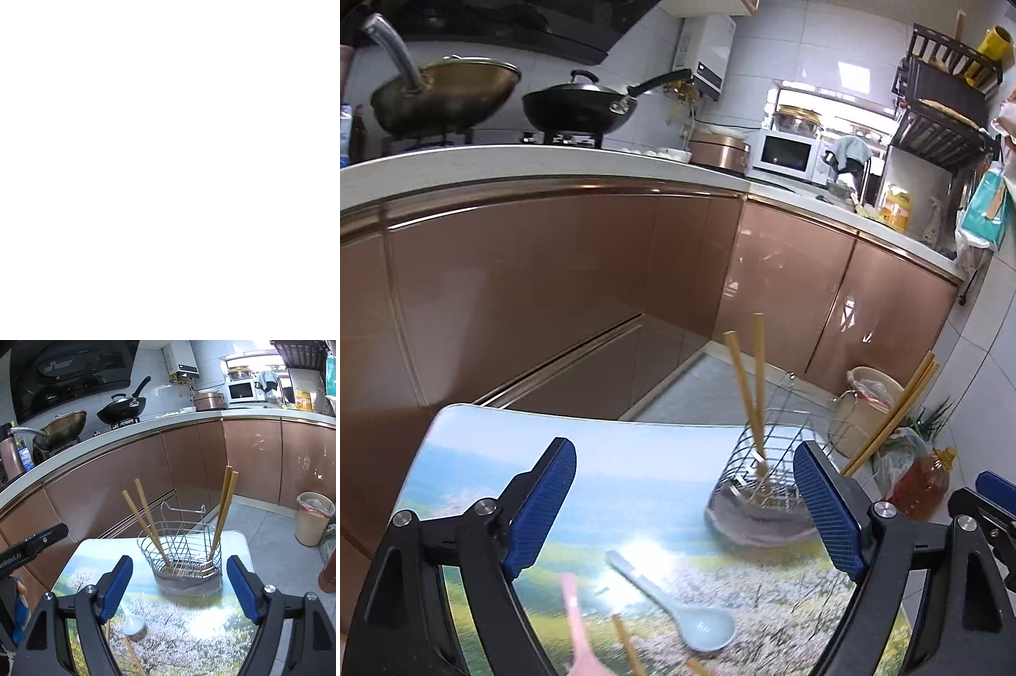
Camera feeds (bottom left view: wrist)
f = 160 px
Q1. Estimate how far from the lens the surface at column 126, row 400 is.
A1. Somewhere near 69.4 centimeters.

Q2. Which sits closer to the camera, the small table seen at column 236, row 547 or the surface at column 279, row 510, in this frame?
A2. Should be the small table seen at column 236, row 547.

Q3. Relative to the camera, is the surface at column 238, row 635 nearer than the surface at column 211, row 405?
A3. Yes.

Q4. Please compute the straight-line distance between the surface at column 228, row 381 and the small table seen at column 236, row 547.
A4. Around 168.5 centimeters.

